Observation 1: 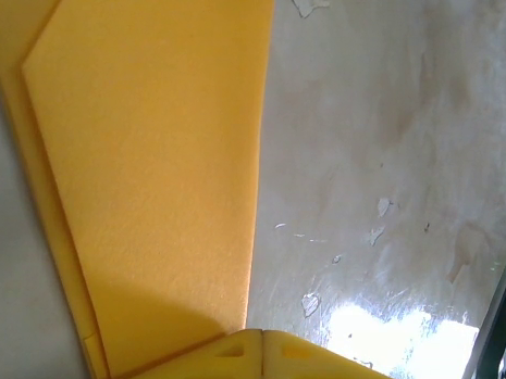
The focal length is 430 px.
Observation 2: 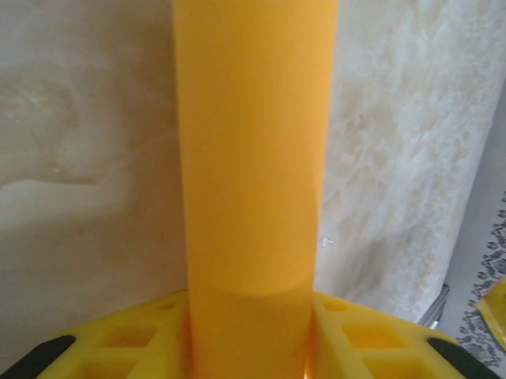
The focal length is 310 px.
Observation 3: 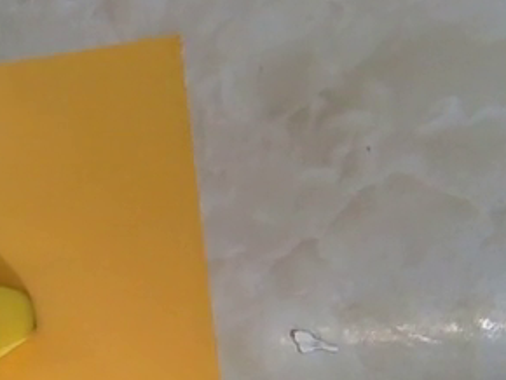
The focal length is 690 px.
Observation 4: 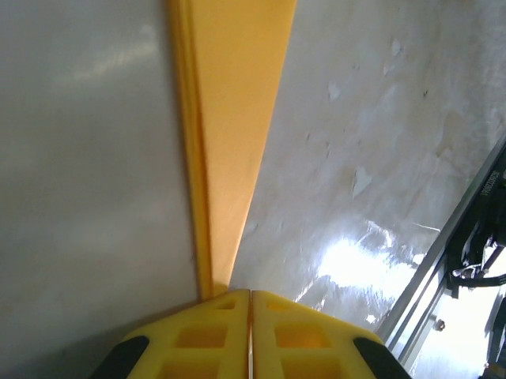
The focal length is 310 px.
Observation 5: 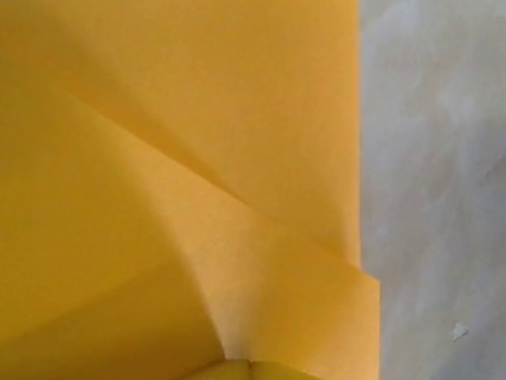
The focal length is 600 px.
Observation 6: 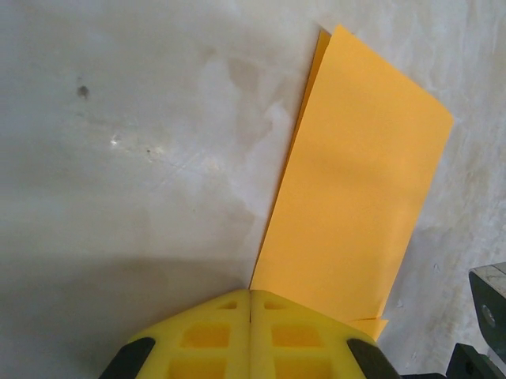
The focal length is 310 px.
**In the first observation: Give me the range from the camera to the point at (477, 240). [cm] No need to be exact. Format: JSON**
{"answer_cm": 23}

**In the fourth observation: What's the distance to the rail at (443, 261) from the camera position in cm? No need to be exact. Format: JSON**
{"answer_cm": 25}

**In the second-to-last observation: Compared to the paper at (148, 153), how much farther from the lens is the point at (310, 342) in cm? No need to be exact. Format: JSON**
{"answer_cm": 4}

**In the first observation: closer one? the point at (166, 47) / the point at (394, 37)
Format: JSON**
{"answer": "point at (166, 47)"}

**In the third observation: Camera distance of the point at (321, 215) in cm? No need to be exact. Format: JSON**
{"answer_cm": 21}

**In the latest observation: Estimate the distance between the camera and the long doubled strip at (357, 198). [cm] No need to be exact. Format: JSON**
{"answer_cm": 12}

